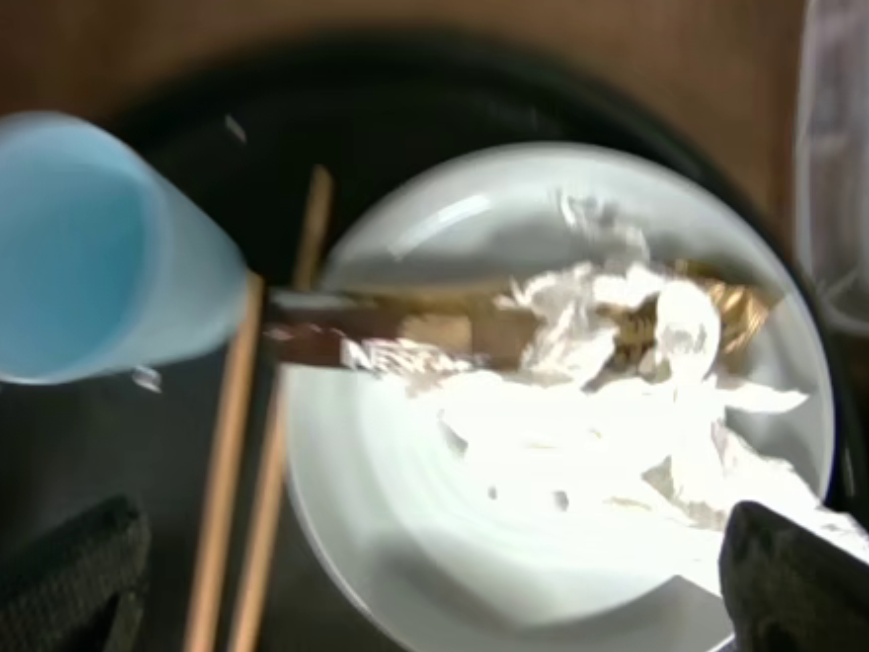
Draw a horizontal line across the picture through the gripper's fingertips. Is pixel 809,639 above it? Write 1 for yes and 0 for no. 0.
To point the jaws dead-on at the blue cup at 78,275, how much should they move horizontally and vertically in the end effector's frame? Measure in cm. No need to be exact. Move the gripper 14 cm to the left and 2 cm down.
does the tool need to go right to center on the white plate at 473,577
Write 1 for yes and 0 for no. 1
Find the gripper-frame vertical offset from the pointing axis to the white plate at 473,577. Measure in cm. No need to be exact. Shift 12 cm down.
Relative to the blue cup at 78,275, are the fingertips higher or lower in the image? In the image, the fingertips appear lower than the blue cup at 78,275.
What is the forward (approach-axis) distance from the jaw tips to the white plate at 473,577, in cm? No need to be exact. Around 10 cm to go.
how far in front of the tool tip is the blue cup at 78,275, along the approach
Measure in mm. The blue cup at 78,275: 153 mm.
